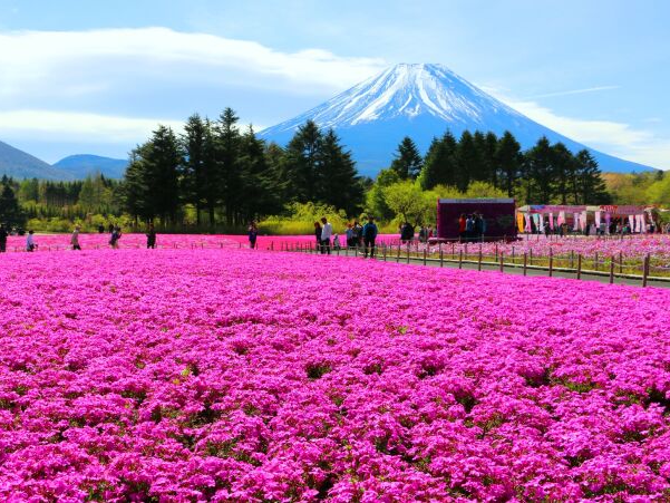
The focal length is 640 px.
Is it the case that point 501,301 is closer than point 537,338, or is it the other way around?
point 537,338

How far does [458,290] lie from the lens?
19.7 metres

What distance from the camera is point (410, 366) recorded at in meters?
11.0

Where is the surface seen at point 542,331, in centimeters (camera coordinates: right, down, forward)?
(440, 170, 1362)

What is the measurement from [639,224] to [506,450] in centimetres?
8003

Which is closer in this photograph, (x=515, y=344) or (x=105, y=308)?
(x=515, y=344)

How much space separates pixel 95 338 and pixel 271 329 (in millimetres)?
3509

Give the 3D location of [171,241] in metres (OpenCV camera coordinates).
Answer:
(-14.36, -0.88, 56.16)

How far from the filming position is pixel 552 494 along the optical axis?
6345mm

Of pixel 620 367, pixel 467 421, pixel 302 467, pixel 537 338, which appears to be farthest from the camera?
pixel 537 338

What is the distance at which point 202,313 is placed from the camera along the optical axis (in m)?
14.9

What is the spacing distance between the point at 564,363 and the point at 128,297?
450 inches

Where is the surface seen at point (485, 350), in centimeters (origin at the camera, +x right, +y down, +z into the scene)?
(280, 185, 1197)

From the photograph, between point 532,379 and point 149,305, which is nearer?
point 532,379

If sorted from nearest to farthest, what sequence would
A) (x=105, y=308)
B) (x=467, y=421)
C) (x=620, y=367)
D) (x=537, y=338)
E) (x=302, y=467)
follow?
(x=302, y=467) → (x=467, y=421) → (x=620, y=367) → (x=537, y=338) → (x=105, y=308)

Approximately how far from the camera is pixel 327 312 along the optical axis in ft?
51.2

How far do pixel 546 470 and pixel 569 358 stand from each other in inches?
187

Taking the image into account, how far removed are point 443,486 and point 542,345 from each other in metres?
6.56

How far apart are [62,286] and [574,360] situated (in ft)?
47.6

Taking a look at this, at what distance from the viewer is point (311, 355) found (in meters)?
11.6

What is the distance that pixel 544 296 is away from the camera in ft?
60.5

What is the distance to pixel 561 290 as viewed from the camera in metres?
19.9

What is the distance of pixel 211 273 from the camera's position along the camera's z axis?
2403 centimetres
